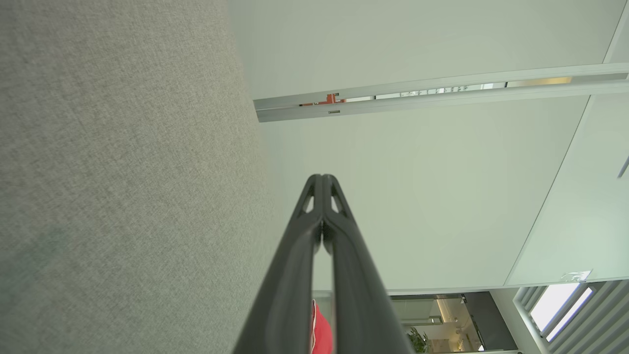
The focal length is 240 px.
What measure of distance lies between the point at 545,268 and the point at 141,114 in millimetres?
1599

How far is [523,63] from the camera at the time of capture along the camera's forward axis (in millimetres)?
623

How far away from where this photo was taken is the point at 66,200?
0.121 meters

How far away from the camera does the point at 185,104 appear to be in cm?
21.5

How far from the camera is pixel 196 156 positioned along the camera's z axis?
0.747 ft

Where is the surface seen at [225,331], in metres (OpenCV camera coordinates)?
(-0.096, 0.176, 0.253)

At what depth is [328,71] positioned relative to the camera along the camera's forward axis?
0.668m

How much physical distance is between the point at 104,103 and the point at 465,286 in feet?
4.790

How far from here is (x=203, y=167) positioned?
0.235m

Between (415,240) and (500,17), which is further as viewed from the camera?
(415,240)

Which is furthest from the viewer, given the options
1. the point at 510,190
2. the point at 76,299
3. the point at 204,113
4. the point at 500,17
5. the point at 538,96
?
the point at 510,190

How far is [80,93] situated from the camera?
0.130 m

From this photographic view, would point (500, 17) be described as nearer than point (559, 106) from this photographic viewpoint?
Yes

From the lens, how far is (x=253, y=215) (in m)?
0.343

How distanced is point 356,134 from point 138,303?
691mm

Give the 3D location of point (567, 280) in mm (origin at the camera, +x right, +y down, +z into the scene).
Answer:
(1241, 547, 1096)

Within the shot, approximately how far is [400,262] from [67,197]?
1.175 meters

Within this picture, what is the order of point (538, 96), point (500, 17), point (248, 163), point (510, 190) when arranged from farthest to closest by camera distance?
point (510, 190), point (538, 96), point (500, 17), point (248, 163)

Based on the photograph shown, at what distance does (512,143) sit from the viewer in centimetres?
74.5

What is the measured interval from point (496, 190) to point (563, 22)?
53.0 cm

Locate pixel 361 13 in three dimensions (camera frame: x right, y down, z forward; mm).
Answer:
(118, -386, 587)

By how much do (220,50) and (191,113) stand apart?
113 millimetres
